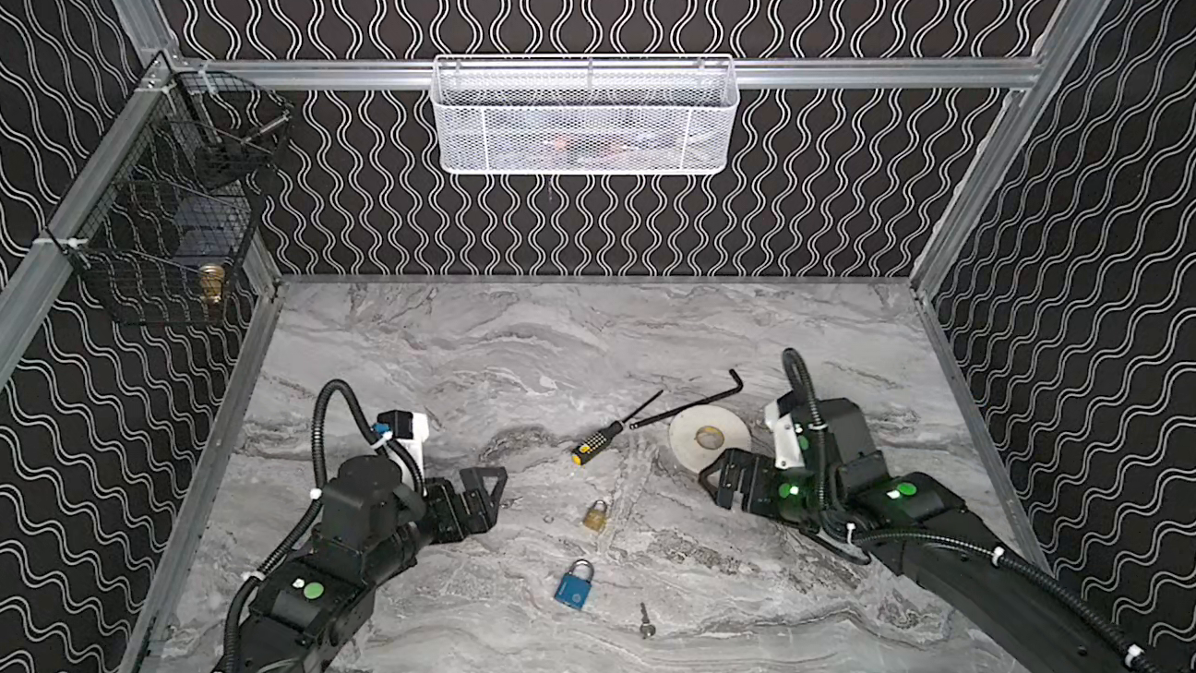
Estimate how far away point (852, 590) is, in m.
0.881
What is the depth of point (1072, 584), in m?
0.890
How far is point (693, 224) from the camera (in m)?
1.176
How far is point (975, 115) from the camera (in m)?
1.010
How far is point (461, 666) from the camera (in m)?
0.826
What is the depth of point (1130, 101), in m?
0.816
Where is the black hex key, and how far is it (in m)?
(733, 374), 1.097 m
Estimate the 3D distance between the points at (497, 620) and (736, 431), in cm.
43.6
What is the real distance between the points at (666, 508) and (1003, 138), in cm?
72.9
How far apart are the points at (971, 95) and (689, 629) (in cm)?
84.3
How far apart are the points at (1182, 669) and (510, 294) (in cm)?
95.6
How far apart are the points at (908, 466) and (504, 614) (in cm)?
60.8
